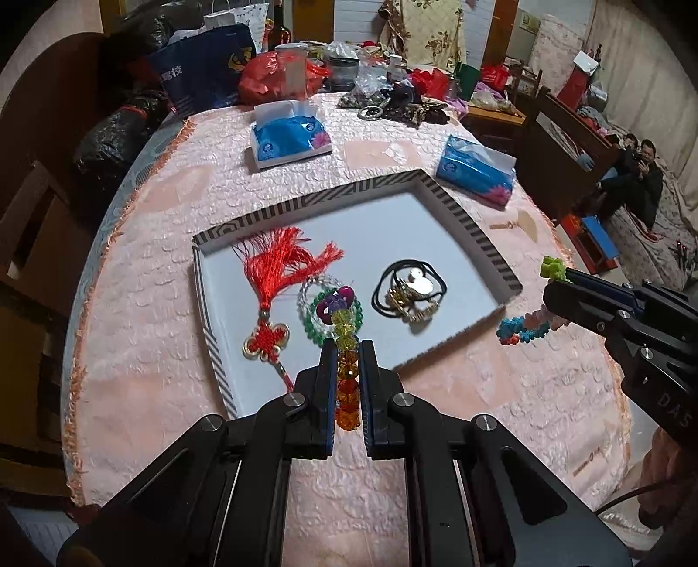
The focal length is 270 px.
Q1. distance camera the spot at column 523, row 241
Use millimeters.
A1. 348 millimeters

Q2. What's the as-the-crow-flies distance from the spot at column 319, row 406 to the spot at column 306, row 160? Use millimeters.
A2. 431 millimeters

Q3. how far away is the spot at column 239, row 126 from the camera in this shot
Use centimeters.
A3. 49.6 centimeters

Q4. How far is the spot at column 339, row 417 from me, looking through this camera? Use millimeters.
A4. 117 millimeters

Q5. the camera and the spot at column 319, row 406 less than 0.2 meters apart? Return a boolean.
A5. true

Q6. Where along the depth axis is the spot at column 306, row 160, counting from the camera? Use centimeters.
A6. 42.2 centimeters

